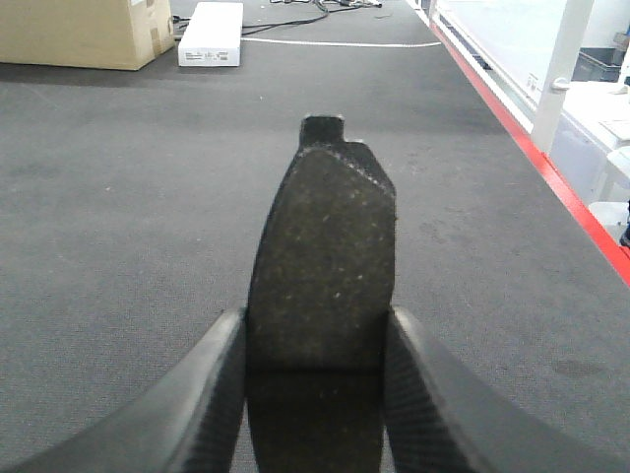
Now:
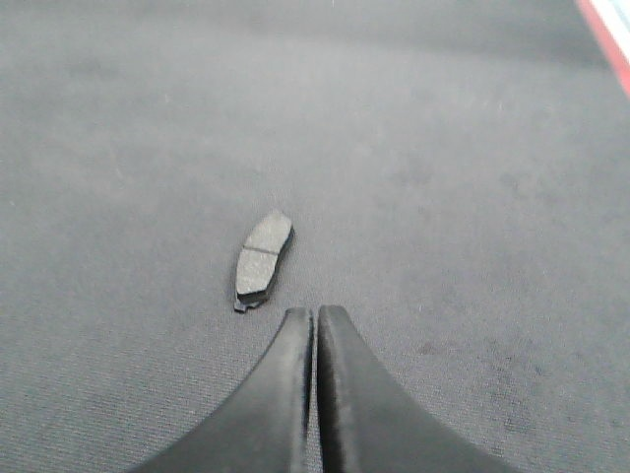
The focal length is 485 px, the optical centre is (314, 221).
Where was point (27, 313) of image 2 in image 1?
out of view
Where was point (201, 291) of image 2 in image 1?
[145, 353]
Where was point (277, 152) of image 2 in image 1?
[216, 224]
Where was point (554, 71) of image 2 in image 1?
[459, 139]
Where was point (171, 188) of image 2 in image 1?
[114, 265]
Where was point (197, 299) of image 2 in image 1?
[142, 361]
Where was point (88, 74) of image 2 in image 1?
[31, 175]
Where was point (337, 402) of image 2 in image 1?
on the gripper
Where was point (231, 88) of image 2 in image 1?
[171, 175]
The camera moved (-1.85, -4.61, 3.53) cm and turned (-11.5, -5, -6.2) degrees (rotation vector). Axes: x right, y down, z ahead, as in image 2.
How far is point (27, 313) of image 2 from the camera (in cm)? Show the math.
In image 1: out of view, so can't triangulate
Depth by eye ~ 38.7 cm
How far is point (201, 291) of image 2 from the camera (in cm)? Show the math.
In image 1: (145, 353)
Lens distortion: small
With the camera's turn undone = (145, 353) rotated by (11.5, 5, 6.2) degrees = (188, 235)
Disparity in y = 235 - 291 = -56 px
Pixels from centre = 235 - 221 = 14 px
Depth = (focal length * move down - pixels from centre * move ahead) / disparity = (485 * (-4.61) - 14 * 3.53) / (-56) = (-2235.85 - 49.42) / (-56) = -2285.27 / (-56) = 40.8 cm
